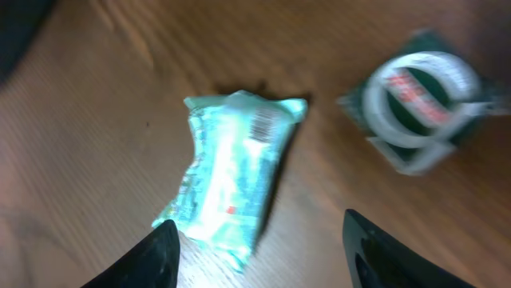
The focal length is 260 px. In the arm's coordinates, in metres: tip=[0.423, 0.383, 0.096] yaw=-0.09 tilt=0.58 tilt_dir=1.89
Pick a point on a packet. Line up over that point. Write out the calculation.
Packet: at (242, 124)
Going straight down, the gripper lands at: (287, 204)
Offset right in the image ≈ -0.024 m
Offset up in the image ≈ 0.053 m
Image right, in the arm's axes = (cos(yaw), sin(yaw)) = (cos(-0.09), sin(-0.09)) = (0.996, -0.090)
Image up, in the arm's axes = (-sin(yaw), cos(yaw)) = (0.090, 0.996)
Move = offset right * image right + offset up * image up = -0.024 * (0.996, -0.090) + 0.053 * (0.090, 0.996) = (-0.019, 0.055) m
Target = tip + move = (0.423, 0.383) + (-0.019, 0.055) = (0.404, 0.438) m
Distance to move = sqrt((-0.019)^2 + 0.055^2) = 0.058 m
Already lined up (within 0.02 m)? 0.058 >= 0.02, so no
